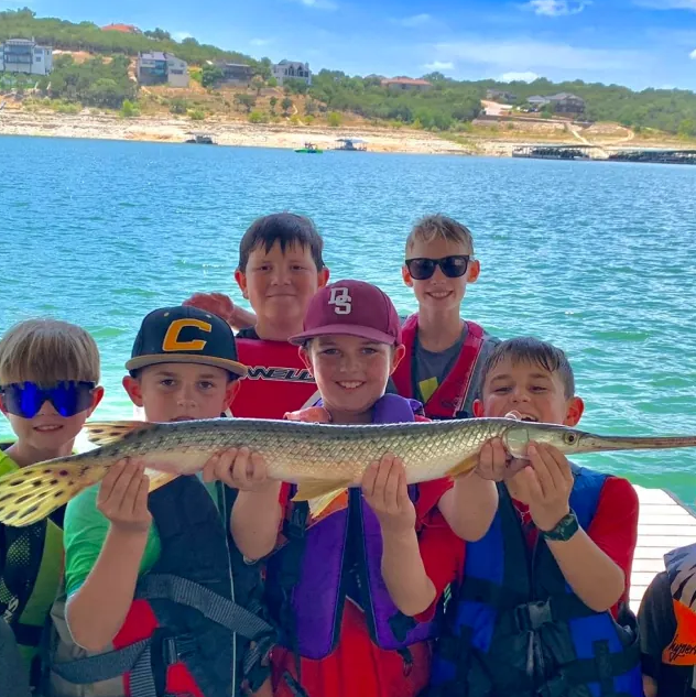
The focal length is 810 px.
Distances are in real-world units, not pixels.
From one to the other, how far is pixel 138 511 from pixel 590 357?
59.9 ft

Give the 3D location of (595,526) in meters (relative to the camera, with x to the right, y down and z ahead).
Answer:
(0.80, 0.58, 2.64)

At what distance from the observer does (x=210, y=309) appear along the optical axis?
4.08m

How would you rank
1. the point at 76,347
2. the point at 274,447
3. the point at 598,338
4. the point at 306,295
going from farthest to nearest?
the point at 598,338
the point at 306,295
the point at 76,347
the point at 274,447

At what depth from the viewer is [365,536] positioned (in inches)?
106

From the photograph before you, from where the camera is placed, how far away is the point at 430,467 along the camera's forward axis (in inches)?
99.2

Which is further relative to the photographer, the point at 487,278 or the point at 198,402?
the point at 487,278

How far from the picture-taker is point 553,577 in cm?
261

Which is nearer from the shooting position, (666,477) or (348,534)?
(348,534)

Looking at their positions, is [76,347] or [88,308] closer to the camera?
[76,347]

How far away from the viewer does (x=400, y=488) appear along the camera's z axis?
245 centimetres

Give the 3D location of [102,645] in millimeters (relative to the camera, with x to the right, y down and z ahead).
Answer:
(-734, 890, 2400)

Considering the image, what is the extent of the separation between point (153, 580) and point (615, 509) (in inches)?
58.5

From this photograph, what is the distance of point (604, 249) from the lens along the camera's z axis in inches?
1463

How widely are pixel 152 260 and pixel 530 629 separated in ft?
94.9

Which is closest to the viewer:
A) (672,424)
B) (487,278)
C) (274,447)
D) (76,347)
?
(274,447)

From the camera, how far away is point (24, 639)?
265 cm

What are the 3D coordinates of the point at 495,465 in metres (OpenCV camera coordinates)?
(0.45, 0.36, 2.50)

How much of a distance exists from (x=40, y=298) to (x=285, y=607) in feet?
74.9

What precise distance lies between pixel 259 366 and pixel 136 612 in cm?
160

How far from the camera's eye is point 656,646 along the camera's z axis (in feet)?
9.10

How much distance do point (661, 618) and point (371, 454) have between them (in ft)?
3.92

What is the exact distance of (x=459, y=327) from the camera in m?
4.49
